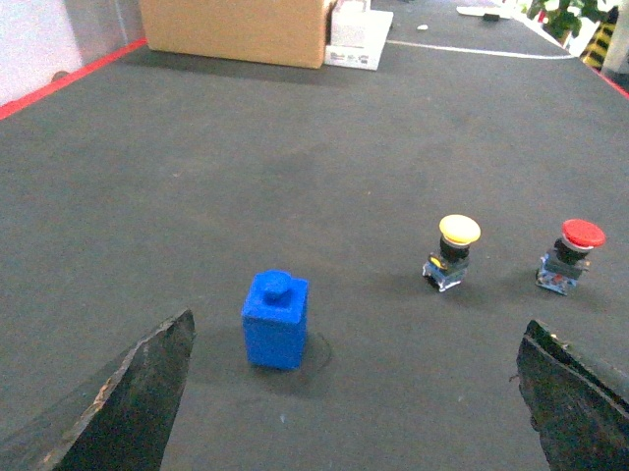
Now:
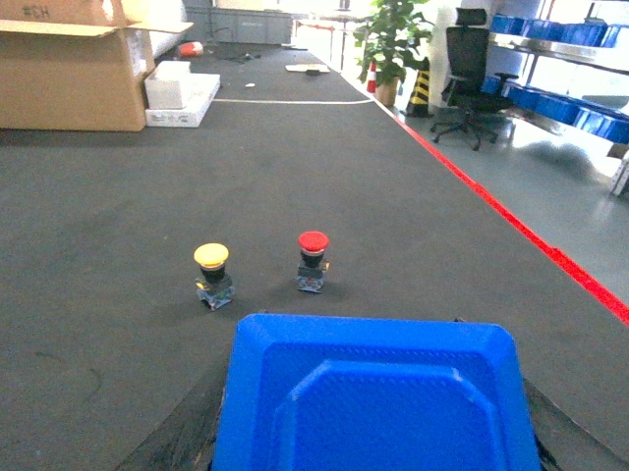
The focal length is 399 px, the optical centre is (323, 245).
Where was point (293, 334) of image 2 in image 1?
moved
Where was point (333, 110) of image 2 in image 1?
[526, 64]
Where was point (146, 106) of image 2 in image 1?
[328, 42]
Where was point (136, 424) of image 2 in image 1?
[380, 415]
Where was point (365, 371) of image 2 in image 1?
out of view
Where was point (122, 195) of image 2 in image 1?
[314, 137]
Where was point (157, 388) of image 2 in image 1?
[395, 375]
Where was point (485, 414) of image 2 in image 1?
out of view
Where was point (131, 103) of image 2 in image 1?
[316, 37]
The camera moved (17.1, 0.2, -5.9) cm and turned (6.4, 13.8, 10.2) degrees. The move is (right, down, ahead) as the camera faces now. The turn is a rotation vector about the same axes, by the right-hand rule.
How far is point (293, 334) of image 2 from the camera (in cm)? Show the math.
Same point in image 1: it moved, so can't triangulate
Depth by eye ≈ 6.5 cm
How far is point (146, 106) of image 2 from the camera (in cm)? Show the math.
Same point in image 1: (328, 42)
Lens distortion: small
Corrected for the turn = (328, 42) rotated by (-6.4, -13.8, -10.2) degrees = (201, 100)
Parallax in x = 201 - 146 = 55 px
Pixels from centre = 201 - 323 = -122 px
Depth = (focal length × move right - pixels from centre × move ahead) / parallax = (399 × 17.1 - (-122) × (-5.9)) / 55 = (6822.9 - 719.8) / 55 = 6103.1 / 55 = 111.0 cm
